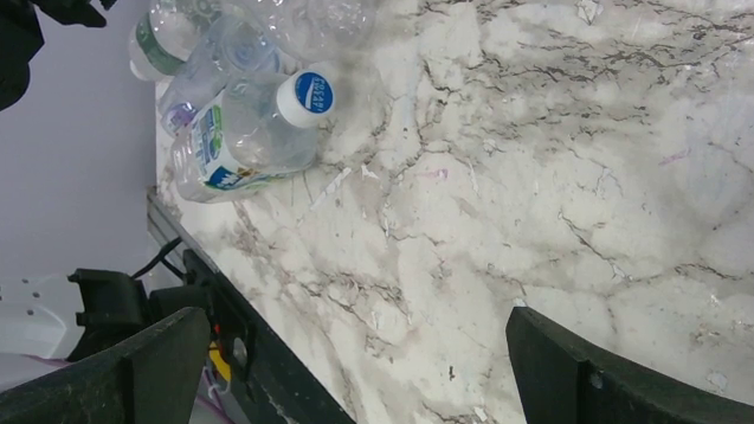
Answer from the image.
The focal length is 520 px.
Which half of the photo could you skip when looking for the bottle located at x=184, y=12, left or right? -> Right.
Which image direction, right or left, takes a centred tool toward the bottle located at x=184, y=12? -> Left.
